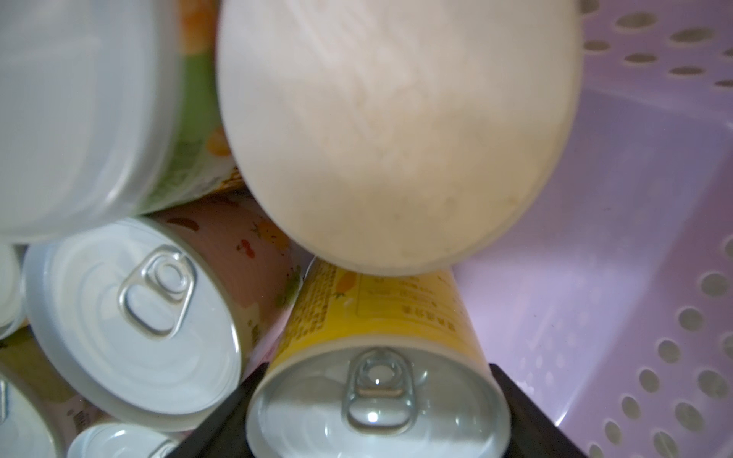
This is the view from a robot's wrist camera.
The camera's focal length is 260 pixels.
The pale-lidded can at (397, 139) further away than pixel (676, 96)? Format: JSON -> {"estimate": false}
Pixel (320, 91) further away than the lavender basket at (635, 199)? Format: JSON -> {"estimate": false}
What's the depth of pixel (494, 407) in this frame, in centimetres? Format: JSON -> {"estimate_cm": 6.4}
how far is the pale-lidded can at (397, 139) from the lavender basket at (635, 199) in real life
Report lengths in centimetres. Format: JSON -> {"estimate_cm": 12.8}
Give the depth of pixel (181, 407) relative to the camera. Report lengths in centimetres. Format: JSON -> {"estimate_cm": 9.5}
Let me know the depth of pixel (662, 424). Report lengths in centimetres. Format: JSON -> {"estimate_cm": 10.5}
